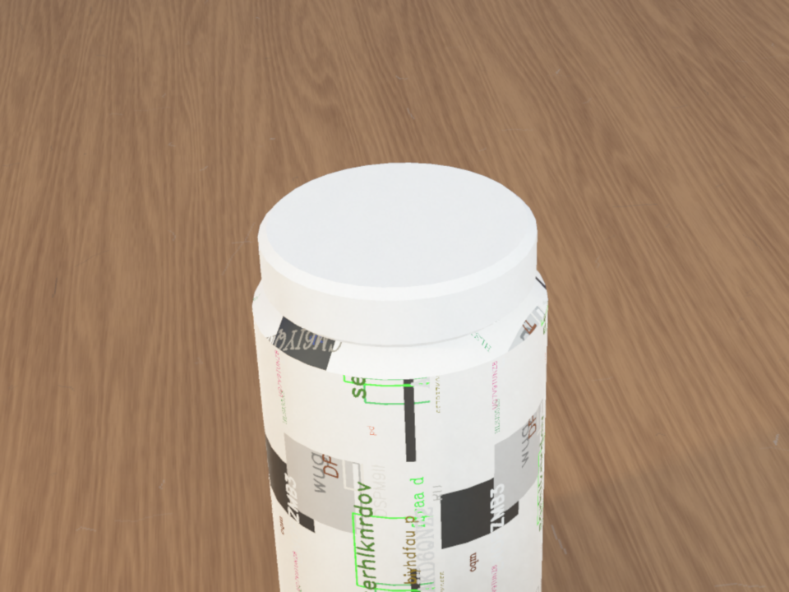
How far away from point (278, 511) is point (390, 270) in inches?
3.09

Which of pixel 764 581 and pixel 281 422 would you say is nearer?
pixel 281 422

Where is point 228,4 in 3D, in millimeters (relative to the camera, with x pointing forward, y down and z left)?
(833, -164, 93)

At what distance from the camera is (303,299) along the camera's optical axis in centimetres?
31.8

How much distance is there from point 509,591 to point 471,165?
0.314 metres

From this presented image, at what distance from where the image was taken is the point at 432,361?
317 mm

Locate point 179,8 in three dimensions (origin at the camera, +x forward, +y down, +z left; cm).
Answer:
(83.0, -16.1, 12.1)

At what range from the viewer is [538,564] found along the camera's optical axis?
0.375m

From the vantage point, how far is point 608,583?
0.417 meters

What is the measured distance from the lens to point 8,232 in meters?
0.609

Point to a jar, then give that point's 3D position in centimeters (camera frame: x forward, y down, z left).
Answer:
(403, 382), at (31.7, 1.9, -0.2)

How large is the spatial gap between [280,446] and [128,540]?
115 millimetres

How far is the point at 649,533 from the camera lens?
0.434m

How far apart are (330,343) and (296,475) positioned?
0.130 feet

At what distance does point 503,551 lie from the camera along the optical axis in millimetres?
352

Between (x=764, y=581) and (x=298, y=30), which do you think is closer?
(x=764, y=581)

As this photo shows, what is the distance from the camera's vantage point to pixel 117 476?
1.529 feet
